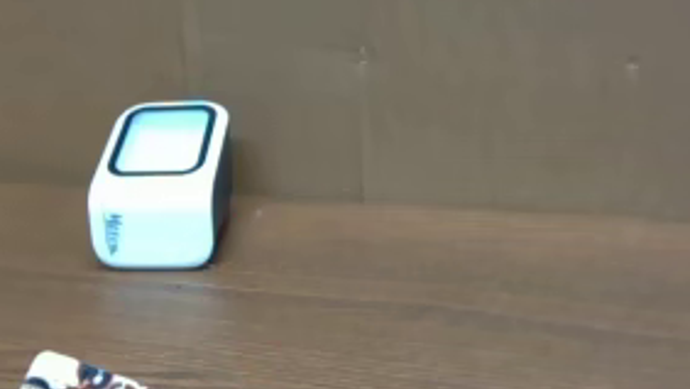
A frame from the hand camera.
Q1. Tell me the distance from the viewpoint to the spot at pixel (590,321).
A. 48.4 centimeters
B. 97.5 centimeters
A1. A.

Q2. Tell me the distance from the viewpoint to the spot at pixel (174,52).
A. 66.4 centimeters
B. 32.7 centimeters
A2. A.

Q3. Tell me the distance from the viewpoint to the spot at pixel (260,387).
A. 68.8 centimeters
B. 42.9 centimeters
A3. B.

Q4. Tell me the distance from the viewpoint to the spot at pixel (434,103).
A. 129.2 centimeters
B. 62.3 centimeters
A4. B.

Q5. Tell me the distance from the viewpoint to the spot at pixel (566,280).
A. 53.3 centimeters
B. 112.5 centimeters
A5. A.

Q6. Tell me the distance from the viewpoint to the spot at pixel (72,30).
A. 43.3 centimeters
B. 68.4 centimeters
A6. B.

